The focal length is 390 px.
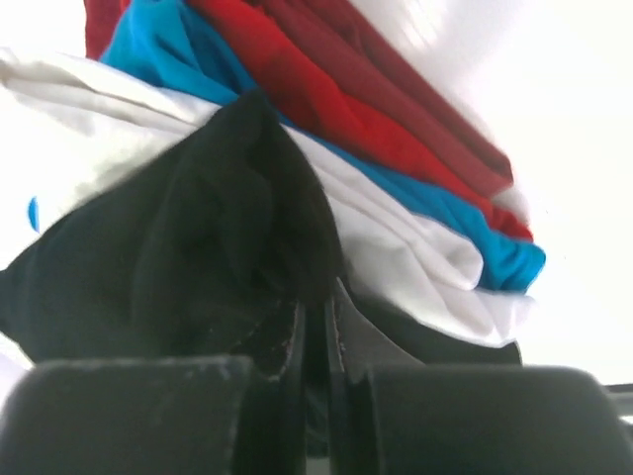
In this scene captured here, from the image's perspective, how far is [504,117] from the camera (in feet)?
0.61

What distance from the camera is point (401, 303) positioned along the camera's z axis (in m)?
0.16

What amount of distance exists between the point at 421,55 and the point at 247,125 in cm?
8.7

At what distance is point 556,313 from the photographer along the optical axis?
0.24 meters

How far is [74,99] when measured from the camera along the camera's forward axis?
15.6 cm

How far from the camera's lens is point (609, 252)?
210 millimetres

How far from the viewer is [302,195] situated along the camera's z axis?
147 mm

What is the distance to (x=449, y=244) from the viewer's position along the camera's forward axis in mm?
174

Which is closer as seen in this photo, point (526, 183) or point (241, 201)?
point (241, 201)

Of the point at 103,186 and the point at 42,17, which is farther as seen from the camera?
the point at 42,17

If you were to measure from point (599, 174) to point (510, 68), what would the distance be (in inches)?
2.84

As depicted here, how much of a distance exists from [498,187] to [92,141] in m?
0.19

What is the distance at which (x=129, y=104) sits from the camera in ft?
0.51

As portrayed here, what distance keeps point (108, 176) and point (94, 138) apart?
0.02 m

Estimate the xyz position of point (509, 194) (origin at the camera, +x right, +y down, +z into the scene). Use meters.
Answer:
(0.105, -0.026, 0.207)

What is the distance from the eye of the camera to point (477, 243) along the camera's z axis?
0.19 m

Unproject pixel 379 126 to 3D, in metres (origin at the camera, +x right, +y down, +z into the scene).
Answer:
(0.028, -0.054, 0.176)

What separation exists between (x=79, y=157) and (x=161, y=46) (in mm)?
59

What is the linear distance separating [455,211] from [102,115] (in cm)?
16.3

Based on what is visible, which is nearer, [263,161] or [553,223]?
[263,161]

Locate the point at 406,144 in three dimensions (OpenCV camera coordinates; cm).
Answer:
(4.1, -4.6, 17.8)
